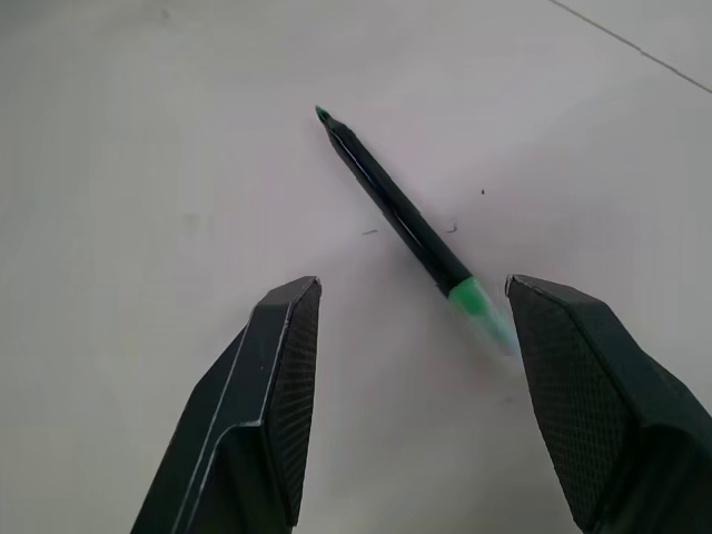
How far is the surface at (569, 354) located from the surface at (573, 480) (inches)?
0.8 in.
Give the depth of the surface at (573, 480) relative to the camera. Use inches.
2.8 in.
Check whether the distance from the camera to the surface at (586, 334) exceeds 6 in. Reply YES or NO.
NO.
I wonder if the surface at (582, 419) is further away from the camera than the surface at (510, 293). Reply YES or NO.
NO.
